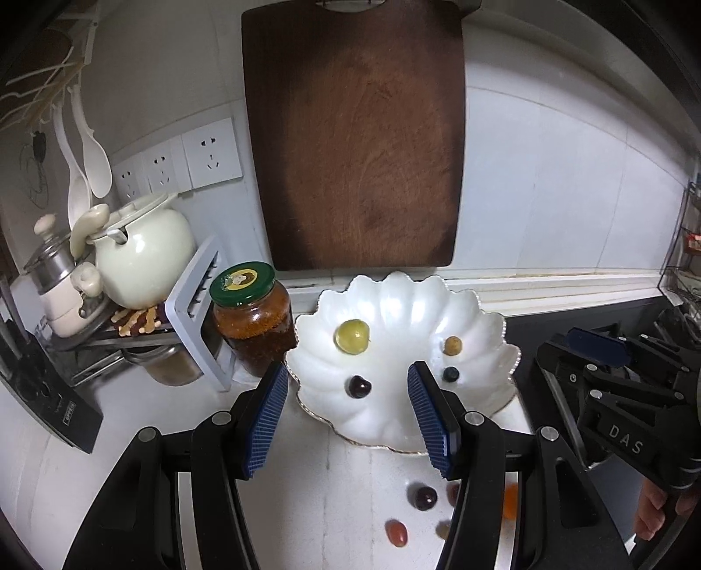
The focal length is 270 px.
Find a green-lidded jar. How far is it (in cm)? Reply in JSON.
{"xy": [252, 316], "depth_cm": 29.0}
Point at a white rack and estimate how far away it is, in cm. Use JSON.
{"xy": [193, 307], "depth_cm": 29.1}
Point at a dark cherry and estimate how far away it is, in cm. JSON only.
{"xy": [358, 387], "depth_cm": 31.0}
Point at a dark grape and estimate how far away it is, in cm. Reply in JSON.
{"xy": [425, 496], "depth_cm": 20.2}
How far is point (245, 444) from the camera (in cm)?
6.9
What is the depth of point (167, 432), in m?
0.285
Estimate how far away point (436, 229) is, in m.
0.346
